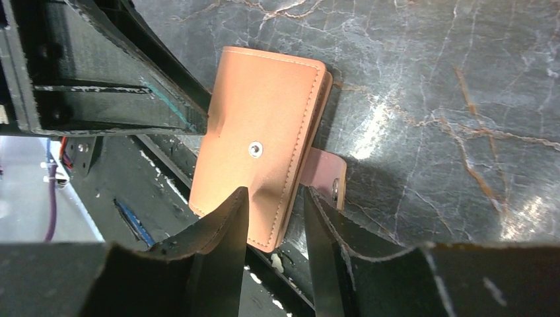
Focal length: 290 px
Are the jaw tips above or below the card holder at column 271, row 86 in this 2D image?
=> below
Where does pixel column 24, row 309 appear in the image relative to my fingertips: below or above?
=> below
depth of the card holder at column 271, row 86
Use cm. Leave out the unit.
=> 15.1
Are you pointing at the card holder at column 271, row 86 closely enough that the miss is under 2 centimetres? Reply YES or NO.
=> NO
